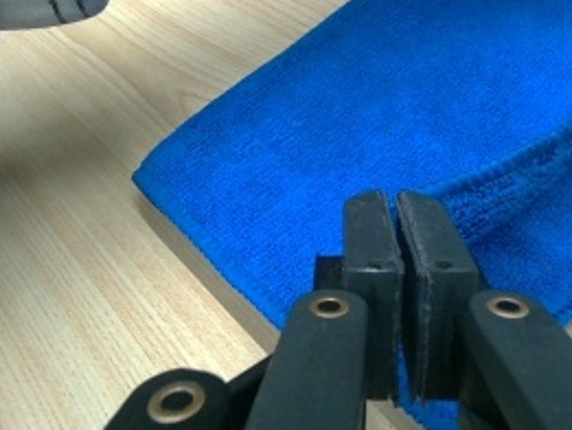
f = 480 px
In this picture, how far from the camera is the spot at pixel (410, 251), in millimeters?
81 millimeters
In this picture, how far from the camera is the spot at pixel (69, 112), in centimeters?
23 centimeters
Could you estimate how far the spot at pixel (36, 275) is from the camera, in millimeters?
186 millimeters
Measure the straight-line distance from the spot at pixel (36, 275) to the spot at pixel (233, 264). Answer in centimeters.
8 centimeters
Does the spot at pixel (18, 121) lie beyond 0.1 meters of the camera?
Yes
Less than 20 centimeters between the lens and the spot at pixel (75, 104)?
No
